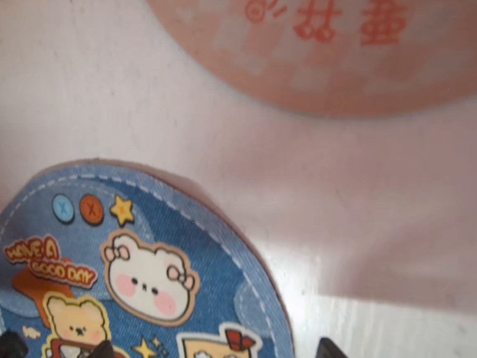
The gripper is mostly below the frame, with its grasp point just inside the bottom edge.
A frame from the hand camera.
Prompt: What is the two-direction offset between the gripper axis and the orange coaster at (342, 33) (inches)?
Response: Shift 1.5in to the right and 3.6in up.

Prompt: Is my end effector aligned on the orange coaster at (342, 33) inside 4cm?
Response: Nope.

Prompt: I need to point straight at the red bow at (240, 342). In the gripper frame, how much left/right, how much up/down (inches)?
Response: You'd move 0.3in to the right and 1.0in down.

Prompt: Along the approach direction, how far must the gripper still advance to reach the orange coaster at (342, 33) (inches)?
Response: Looks like 1.5in.

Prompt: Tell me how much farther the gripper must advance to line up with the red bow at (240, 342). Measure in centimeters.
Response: 2.5cm or so.

